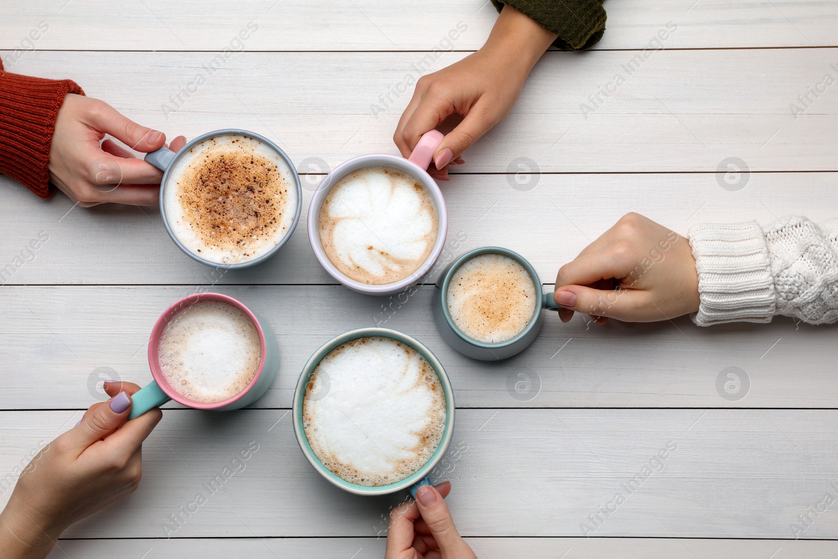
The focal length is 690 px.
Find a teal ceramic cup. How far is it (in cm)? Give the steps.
Pixel: (315, 460)
Edges: (340, 335), (414, 495)
Span in the image = √((414 − 340)² + (495 − 335)²) = 176 px
Physical span ≈ 13.2 cm
Distance from the camera = focal length × physical span / span in the image = 690 × 13.2 / 176 = 51.8 cm
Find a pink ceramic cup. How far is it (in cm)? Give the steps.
Pixel: (165, 389)
Edges: (132, 397), (276, 342)
Span in the image = √((276 − 132)² + (397 − 342)²) = 154 px
Physical span ≈ 11.7 cm
Distance from the camera = focal length × physical span / span in the image = 690 × 11.7 / 154 = 52.4 cm
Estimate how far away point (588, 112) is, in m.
0.624
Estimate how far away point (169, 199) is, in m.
0.551
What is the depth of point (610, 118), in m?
0.624
